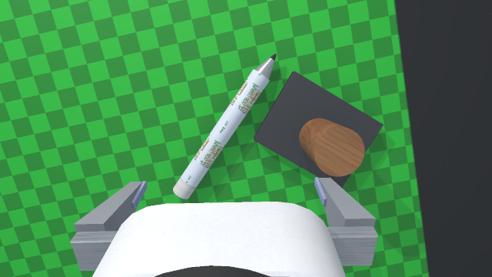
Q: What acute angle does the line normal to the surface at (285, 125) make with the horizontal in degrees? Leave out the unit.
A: 90
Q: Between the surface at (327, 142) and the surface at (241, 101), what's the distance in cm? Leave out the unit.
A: 8.3
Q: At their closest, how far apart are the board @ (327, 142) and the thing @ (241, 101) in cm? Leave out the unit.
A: 1.3
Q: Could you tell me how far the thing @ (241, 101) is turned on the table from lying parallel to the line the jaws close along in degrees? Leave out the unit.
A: 54
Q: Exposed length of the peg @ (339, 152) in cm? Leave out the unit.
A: 5.7
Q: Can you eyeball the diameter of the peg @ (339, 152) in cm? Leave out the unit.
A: 3.3
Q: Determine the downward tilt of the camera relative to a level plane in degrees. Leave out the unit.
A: 80
